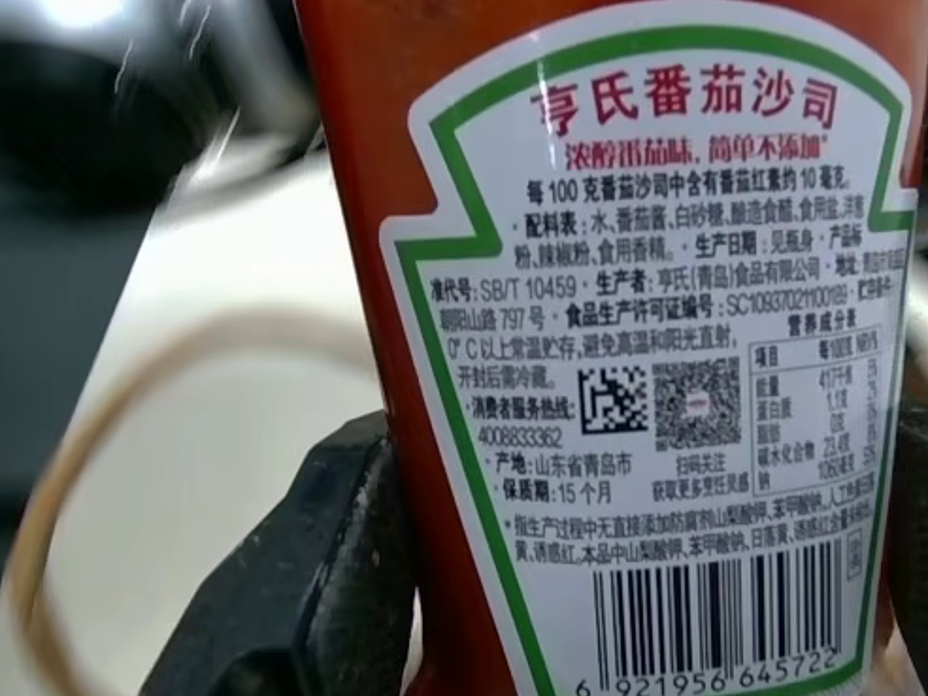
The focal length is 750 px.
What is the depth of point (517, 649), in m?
0.071
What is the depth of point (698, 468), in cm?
6.5
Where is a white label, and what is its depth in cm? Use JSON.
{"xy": [670, 389], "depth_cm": 6.3}
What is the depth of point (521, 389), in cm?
6.4
